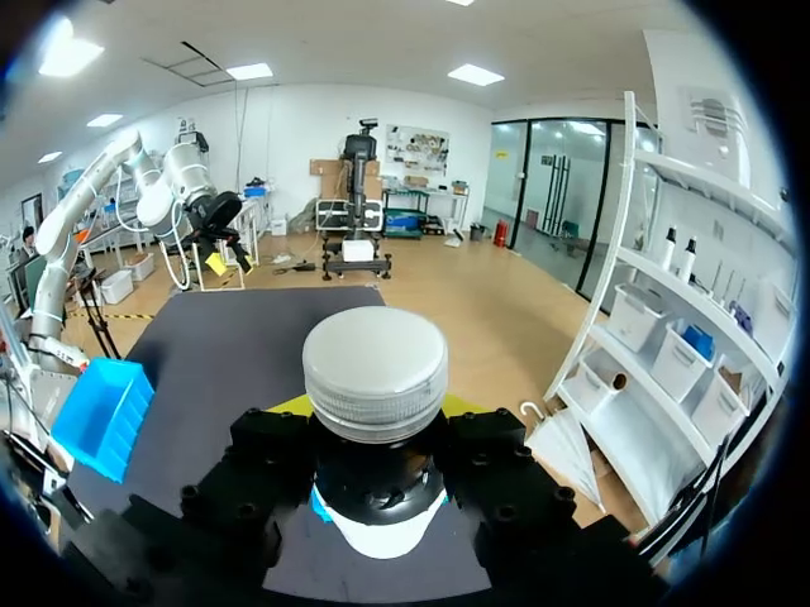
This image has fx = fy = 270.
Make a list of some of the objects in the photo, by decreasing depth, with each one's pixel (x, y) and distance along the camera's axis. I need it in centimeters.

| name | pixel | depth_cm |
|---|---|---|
| red fire extinguisher | [501, 230] | 411.1 |
| cardboard box | [333, 186] | 375.5 |
| cardboard box | [318, 167] | 362.7 |
| white plastic bin | [586, 387] | 105.5 |
| white umbrella | [558, 439] | 99.2 |

